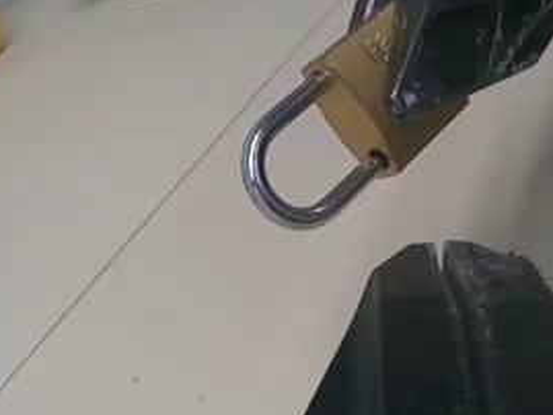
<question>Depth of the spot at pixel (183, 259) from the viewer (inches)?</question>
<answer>Roughly 15.9 in from the viewpoint.</answer>
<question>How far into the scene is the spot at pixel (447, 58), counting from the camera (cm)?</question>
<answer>Approximately 13.0 cm.</answer>
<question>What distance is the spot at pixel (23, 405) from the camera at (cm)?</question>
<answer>Depth: 36.1 cm.</answer>
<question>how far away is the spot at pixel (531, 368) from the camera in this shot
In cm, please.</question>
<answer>Roughly 6.6 cm.</answer>
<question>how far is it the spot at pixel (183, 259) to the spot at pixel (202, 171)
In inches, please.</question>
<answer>Straight line: 3.0 in.</answer>
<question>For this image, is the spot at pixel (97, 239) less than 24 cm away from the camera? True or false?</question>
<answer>false</answer>
